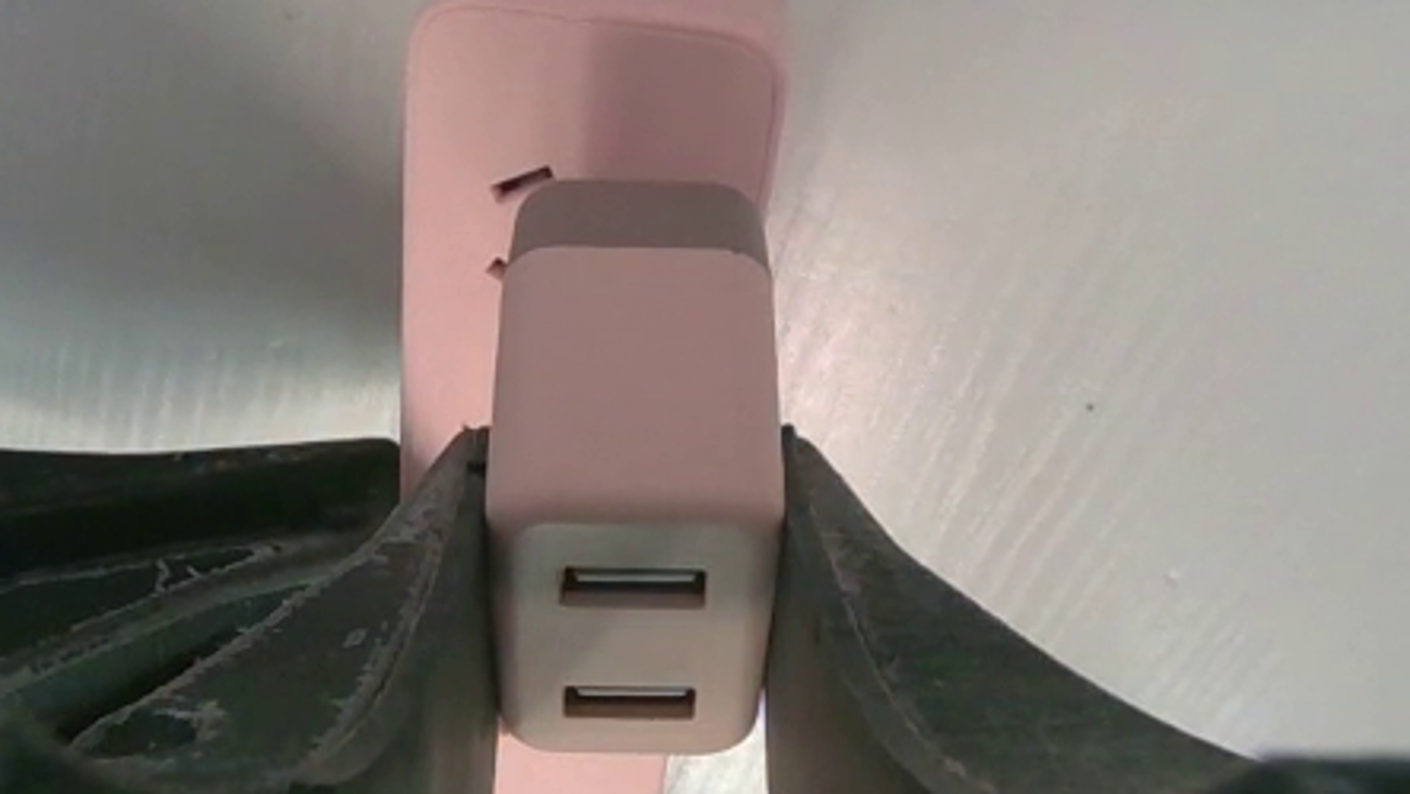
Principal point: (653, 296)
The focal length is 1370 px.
1. What are the camera-frame x, y, z coordinates of the plug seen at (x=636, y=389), in mm? The axes are x right, y down, z forward.
(-1, 8, 121)
2. With the camera at the origin and axes x right, y down, z forward, what are the coordinates of the pink power strip in mm?
(-7, -27, 152)
